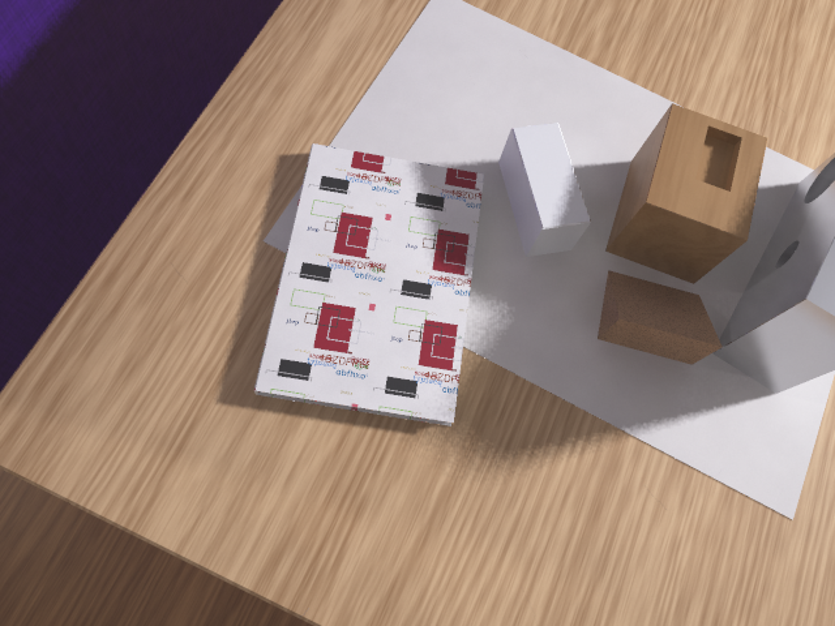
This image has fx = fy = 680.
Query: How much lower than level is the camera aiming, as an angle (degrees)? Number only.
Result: 69
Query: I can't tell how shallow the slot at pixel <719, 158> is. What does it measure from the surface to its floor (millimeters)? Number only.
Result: 9
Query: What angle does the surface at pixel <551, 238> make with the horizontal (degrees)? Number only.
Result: 90
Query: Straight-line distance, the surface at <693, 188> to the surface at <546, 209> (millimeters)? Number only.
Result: 93
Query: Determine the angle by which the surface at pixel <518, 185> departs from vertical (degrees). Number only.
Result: 0
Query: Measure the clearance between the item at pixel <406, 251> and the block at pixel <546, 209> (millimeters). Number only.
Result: 17
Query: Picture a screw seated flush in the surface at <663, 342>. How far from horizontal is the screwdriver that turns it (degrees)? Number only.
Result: 0
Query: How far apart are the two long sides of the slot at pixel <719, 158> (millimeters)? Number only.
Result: 24
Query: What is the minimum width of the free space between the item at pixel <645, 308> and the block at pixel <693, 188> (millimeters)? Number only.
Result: 7
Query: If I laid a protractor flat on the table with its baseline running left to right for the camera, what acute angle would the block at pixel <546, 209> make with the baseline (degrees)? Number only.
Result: 78
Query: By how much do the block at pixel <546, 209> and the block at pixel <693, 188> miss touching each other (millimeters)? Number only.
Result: 26
